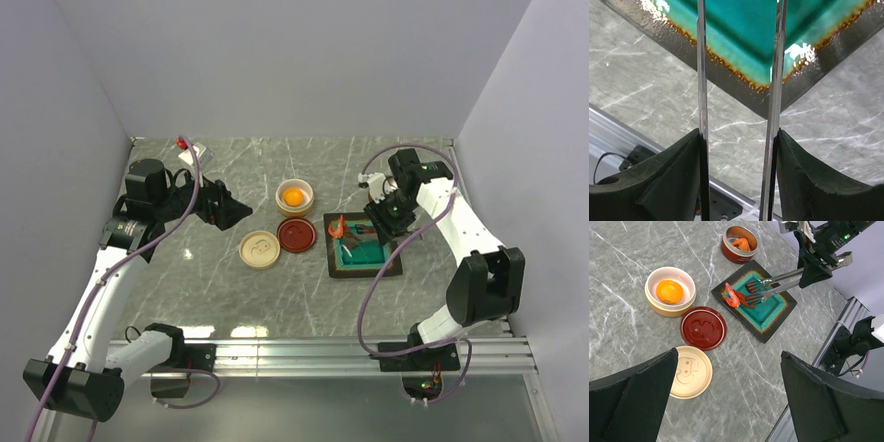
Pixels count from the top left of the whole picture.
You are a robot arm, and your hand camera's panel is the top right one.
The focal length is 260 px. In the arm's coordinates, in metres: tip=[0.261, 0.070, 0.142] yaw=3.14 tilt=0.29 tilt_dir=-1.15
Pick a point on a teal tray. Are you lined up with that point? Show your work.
Teal tray: pixel (750, 13)
Spot straight below the gripper: (759, 50)
Offset right in the picture ≈ -0.009 m
Offset up in the picture ≈ 0.034 m
Picture right, in the arm's axes = (cos(yaw), sin(yaw)) = (cos(3.14), sin(3.14)) = (-1.000, 0.002)
Picture up, in the arm's axes = (-sin(yaw), cos(yaw)) = (-0.002, -1.000)
Move = offset right × picture right + offset up × picture up = -0.009 × (-1.000, 0.002) + 0.034 × (-0.002, -1.000) = (0.009, -0.034) m
Target = tip + move = (0.261, 0.070) + (0.009, -0.034) = (0.270, 0.036) m
Distance to move = √(0.009² + (-0.034)²) = 0.035 m
Lined up (within 0.02 m)? 0.035 ≥ 0.02, so no
